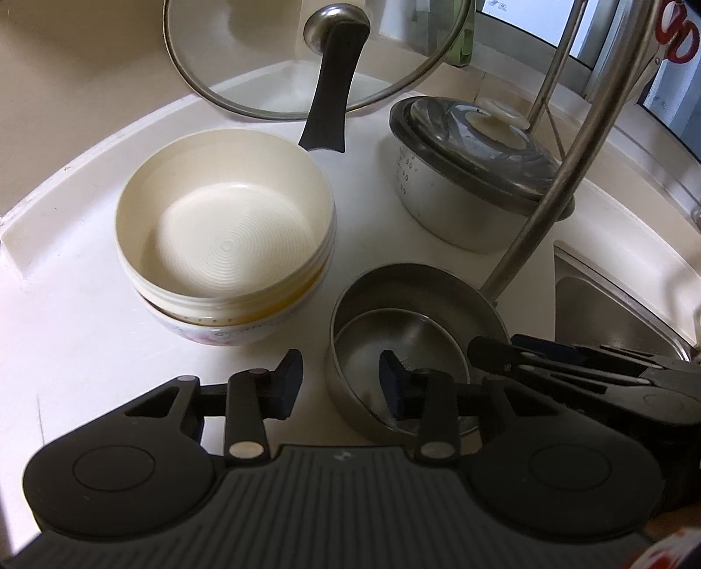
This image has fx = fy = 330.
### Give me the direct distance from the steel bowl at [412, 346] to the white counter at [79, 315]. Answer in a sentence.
From the steel bowl at [412, 346] to the white counter at [79, 315] it is 9.9 inches.

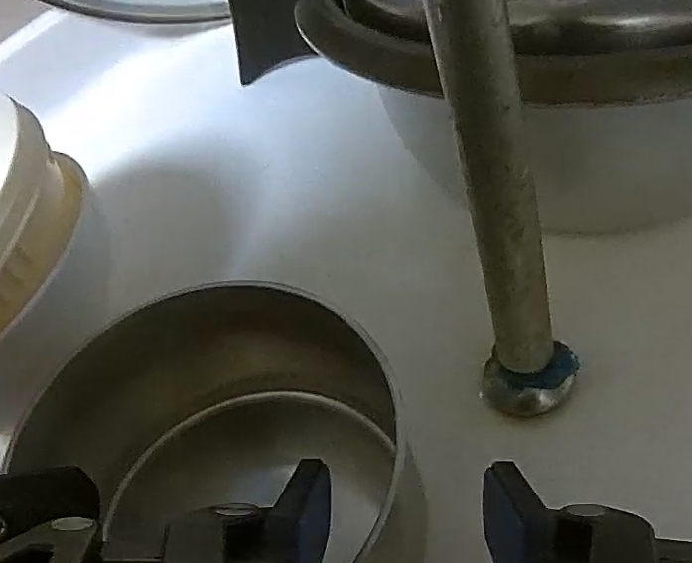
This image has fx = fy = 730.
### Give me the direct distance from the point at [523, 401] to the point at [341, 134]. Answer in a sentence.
From the point at [523, 401] to the point at [341, 134] it is 6.8 inches.

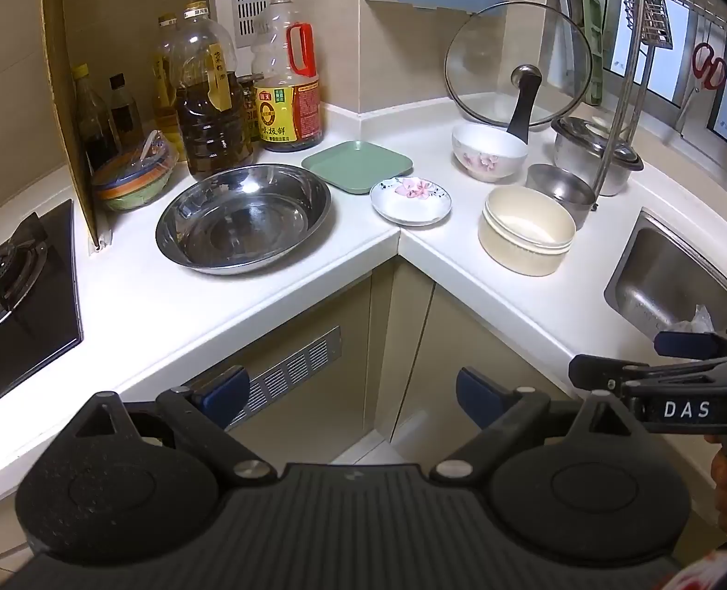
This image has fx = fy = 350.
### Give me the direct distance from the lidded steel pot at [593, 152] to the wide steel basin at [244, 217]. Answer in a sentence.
From the lidded steel pot at [593, 152] to the wide steel basin at [244, 217] it is 21.7 inches.

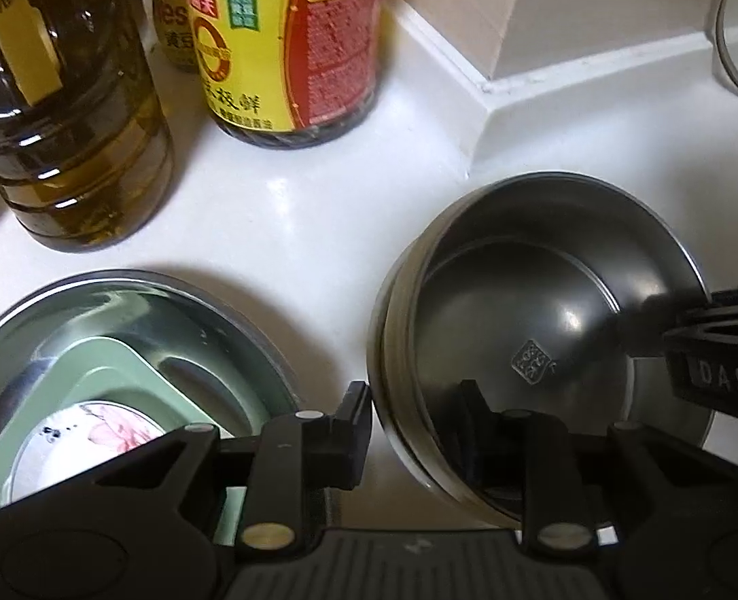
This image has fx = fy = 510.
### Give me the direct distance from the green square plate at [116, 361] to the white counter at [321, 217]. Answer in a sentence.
From the green square plate at [116, 361] to the white counter at [321, 217] it is 5.4 inches.

